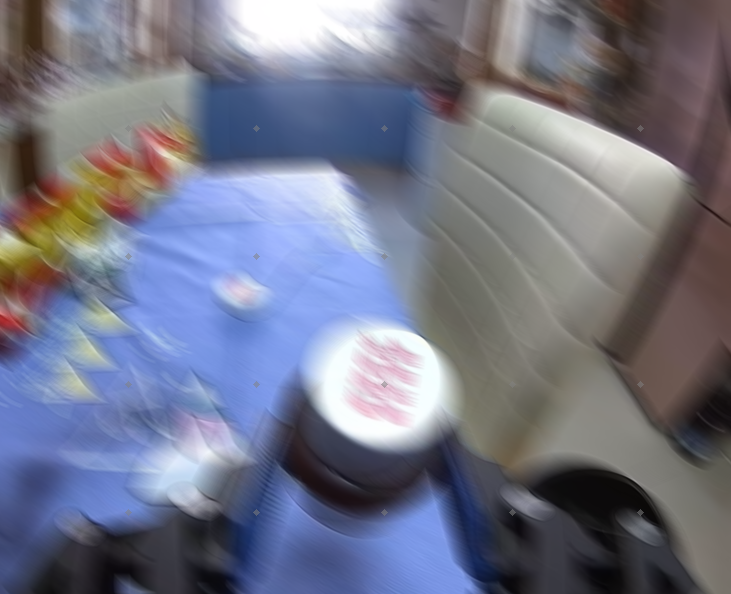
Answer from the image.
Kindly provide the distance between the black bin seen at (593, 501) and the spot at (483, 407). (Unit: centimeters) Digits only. 22.8
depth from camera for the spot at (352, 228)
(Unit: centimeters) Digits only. 50.5
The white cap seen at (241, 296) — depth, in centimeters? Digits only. 35.0
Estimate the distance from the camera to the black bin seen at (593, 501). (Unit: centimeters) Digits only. 32.7
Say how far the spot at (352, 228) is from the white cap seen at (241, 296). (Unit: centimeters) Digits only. 20.1
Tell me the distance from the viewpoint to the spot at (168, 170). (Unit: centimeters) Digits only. 14.6
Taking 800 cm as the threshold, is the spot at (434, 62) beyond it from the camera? Nope
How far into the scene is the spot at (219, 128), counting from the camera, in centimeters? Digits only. 282.9
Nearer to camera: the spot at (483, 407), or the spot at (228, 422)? spot at (228, 422)
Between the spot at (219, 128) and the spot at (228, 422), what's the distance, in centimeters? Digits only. 313.4
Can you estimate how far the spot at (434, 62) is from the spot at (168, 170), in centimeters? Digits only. 383.3
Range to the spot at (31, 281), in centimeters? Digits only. 13.2
